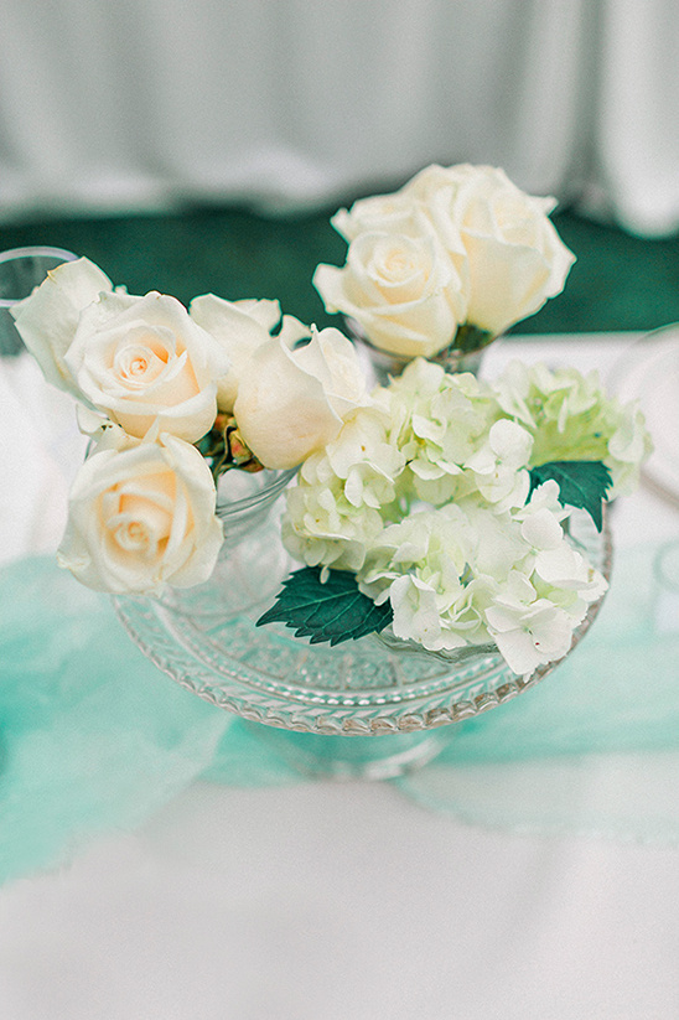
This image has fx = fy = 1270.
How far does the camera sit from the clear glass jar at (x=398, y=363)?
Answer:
664 millimeters
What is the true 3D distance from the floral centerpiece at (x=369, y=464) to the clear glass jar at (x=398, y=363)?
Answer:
123 millimeters
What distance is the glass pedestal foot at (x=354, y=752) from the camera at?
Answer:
693 millimeters
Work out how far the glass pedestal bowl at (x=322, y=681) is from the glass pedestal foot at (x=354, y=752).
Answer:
81 millimeters
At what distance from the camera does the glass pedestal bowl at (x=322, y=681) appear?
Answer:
630 millimeters
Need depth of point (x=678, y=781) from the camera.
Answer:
680 millimeters
